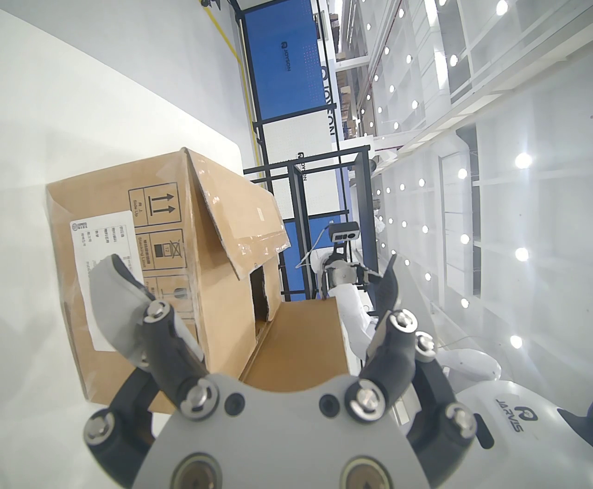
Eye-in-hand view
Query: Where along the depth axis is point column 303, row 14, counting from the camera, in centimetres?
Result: Approximately 258.0 centimetres.
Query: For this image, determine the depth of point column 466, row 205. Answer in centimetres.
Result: Approximately 405.5 centimetres.
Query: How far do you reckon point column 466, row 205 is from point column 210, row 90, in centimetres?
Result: Approximately 468.2 centimetres.
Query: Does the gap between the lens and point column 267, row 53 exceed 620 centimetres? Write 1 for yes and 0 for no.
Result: 0
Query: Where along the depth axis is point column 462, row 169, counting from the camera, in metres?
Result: Approximately 3.980 metres.
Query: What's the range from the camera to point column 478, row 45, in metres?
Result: Approximately 3.038 metres.
